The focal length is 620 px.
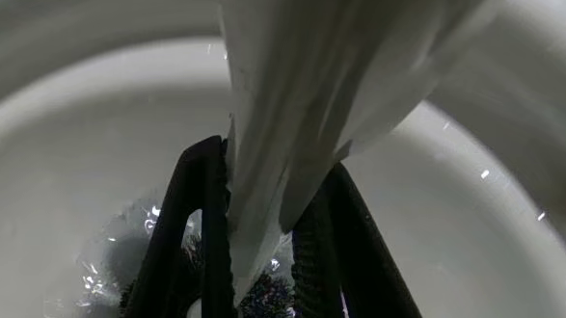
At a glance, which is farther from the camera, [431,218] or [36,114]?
[431,218]

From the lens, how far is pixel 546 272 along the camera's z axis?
245mm

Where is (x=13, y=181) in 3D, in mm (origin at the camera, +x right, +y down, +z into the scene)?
(-99, 8, 220)

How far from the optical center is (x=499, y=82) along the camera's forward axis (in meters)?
0.214

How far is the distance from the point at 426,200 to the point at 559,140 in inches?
2.32

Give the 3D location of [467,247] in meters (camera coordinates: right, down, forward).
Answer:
(0.073, 0.036, 0.260)

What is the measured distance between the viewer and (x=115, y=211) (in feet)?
0.885

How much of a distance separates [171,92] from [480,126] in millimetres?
113

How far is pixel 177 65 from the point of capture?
22.6 centimetres

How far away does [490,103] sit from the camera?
22.4cm

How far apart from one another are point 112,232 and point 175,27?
10.8 cm

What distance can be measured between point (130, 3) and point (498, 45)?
0.370 ft

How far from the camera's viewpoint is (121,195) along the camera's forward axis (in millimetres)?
266

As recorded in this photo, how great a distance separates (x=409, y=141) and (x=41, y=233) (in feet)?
0.492

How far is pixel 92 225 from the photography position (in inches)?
10.34

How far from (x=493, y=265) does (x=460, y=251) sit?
0.013m

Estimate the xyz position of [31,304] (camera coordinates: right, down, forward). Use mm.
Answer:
(-107, 62, 251)

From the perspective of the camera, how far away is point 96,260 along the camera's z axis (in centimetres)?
27.6

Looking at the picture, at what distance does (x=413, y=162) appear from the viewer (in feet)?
0.834
